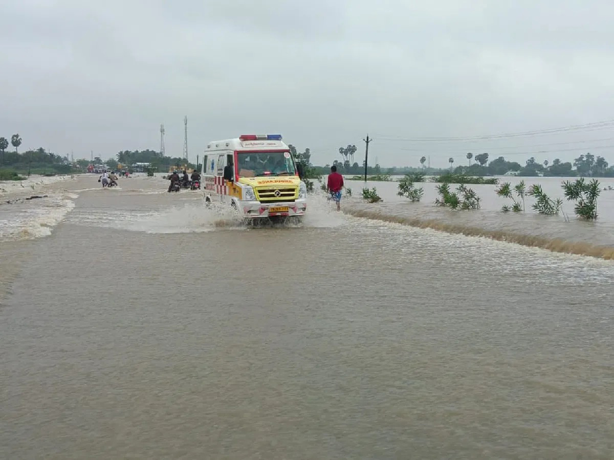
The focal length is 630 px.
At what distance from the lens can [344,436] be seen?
3846 mm

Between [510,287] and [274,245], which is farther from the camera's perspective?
[274,245]

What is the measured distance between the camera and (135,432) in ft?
12.9

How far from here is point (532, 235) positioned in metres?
14.8

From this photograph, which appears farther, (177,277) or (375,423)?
(177,277)

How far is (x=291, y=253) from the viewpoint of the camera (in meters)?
12.4

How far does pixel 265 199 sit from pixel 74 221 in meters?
7.04

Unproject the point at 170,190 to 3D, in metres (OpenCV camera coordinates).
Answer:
(-9.52, -2.76, 43.53)

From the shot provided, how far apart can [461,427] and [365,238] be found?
11.5m

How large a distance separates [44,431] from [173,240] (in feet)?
35.8

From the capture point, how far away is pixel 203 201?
2106cm

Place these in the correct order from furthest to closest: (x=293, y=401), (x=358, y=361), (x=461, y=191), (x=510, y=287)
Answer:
(x=461, y=191)
(x=510, y=287)
(x=358, y=361)
(x=293, y=401)

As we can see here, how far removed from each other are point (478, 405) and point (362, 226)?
1519 cm

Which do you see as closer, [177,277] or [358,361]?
[358,361]

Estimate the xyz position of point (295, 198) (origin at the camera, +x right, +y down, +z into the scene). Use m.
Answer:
(-0.30, -0.87, 17.05)

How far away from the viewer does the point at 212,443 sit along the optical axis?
148 inches

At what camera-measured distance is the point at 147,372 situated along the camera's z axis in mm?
5098

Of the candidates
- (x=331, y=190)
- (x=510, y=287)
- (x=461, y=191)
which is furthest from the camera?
(x=461, y=191)

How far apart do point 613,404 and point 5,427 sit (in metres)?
4.06

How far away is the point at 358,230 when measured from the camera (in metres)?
17.9

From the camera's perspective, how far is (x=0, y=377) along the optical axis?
5000mm

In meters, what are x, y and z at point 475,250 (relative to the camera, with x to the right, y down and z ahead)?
(3.55, 0.43, 13.18)

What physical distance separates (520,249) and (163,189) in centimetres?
3975
